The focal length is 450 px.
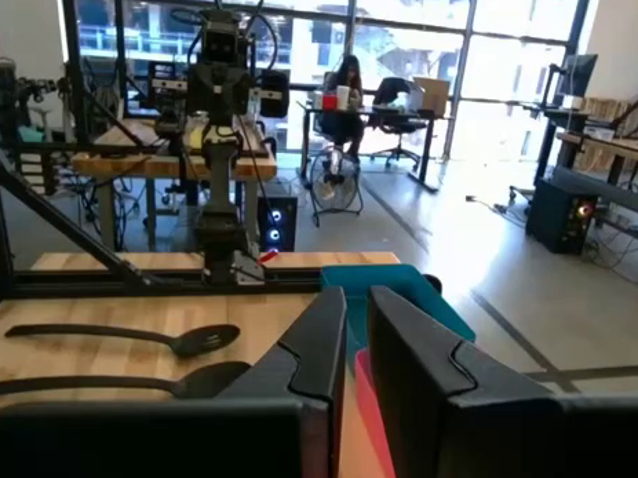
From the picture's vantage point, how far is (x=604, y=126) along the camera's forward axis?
3.50m

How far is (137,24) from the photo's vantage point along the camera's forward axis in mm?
3717

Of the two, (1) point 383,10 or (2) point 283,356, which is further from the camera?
(1) point 383,10

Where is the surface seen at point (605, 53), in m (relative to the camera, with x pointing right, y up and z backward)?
(2.885, 1.871, -4.426)

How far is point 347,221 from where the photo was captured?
3.73 meters

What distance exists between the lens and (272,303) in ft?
2.67

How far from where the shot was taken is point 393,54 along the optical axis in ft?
15.31

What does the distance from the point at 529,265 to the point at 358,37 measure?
2.86 meters

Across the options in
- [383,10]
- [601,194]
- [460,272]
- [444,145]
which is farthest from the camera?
[444,145]

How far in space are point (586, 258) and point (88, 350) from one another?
3.60 metres

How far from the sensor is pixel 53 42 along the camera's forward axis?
2.43 m

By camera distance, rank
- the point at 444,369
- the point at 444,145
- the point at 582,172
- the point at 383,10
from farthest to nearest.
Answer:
the point at 444,145 → the point at 383,10 → the point at 582,172 → the point at 444,369

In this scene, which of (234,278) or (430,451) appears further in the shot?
(234,278)

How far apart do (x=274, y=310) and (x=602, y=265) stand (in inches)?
129.81

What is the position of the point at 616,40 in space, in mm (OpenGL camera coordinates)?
(2945, 1962, -4347)

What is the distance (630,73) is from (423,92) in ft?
6.83

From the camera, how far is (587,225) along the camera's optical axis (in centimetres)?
340.1

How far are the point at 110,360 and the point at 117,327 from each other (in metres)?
0.08

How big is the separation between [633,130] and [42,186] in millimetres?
4064

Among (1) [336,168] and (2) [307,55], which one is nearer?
(1) [336,168]

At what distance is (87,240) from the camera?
0.74 meters

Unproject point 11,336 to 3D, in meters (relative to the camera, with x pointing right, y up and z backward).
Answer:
(-0.457, -0.145, -0.663)

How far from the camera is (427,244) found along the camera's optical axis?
338.2cm
